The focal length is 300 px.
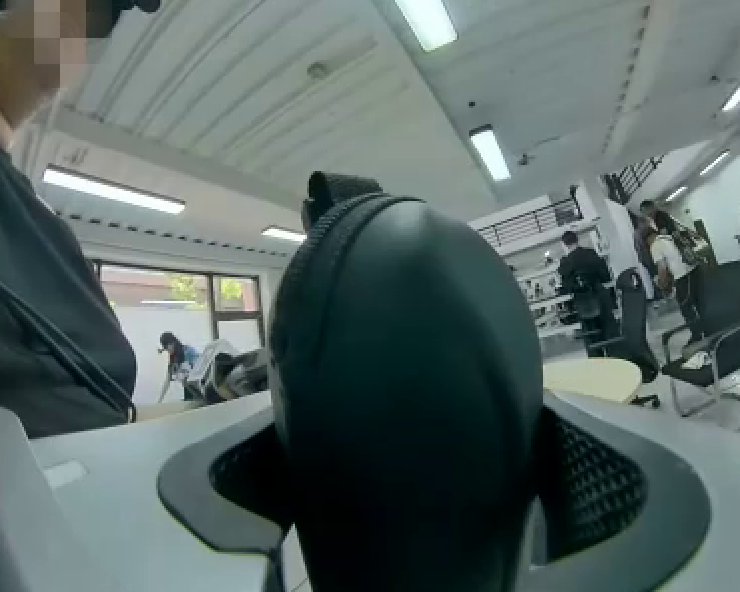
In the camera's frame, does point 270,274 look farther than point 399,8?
Yes

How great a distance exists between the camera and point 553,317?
3.73 m

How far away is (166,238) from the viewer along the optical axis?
3.93 meters

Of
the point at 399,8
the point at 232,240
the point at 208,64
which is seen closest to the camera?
the point at 399,8

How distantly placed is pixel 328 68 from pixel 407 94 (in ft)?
2.26

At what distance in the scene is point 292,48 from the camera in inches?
58.05

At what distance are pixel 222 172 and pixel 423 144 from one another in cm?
200.2

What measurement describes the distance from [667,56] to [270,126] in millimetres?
3780

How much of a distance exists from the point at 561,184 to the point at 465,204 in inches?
62.96

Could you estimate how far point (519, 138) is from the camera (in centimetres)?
282.0

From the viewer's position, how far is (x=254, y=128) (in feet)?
7.13

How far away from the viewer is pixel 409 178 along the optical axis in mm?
3462

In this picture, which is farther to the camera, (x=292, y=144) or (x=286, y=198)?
(x=286, y=198)

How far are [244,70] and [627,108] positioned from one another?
3759 millimetres

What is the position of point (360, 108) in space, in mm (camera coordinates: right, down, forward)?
(-121, -1491, 2134)

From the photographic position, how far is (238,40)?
134.4 centimetres

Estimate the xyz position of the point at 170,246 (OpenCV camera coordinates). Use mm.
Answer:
(-2866, -618, 3979)

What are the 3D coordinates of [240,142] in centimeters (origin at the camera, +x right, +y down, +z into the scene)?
(-115.3, -126.6, 231.6)

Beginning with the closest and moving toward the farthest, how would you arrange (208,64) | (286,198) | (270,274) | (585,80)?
1. (208,64)
2. (585,80)
3. (286,198)
4. (270,274)

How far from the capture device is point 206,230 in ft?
12.96

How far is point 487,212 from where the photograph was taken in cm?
474.6

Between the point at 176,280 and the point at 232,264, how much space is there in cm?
95.8

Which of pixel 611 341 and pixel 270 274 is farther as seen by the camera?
pixel 270 274
